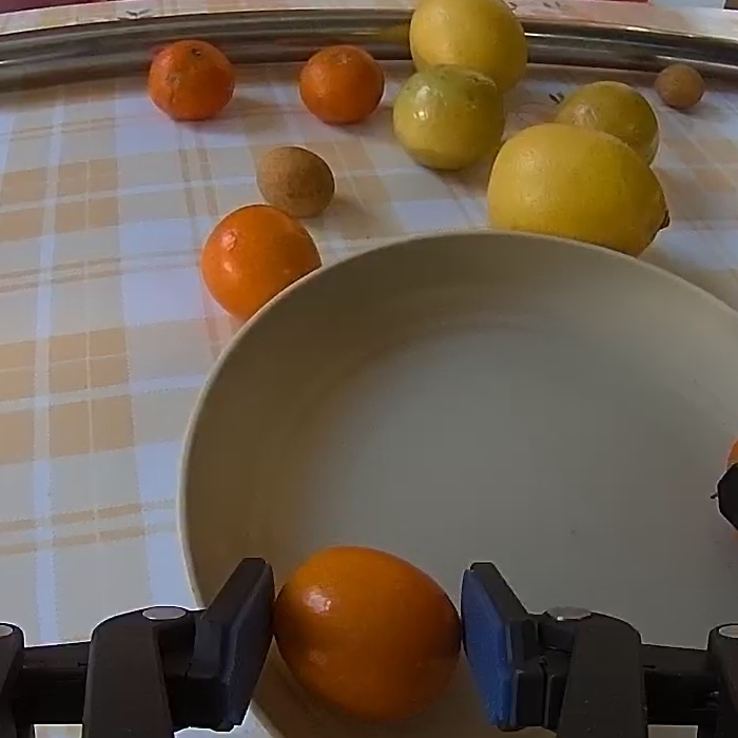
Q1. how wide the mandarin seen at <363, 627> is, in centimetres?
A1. Approximately 3.5 centimetres.

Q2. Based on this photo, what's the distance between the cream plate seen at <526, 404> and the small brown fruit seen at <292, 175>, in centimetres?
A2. Approximately 11.8 centimetres.

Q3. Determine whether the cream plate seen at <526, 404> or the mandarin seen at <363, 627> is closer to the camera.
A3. The mandarin.

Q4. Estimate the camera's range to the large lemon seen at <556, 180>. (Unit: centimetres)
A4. Approximately 25.2 centimetres.

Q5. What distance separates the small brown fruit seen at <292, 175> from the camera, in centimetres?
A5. Approximately 27.6 centimetres.

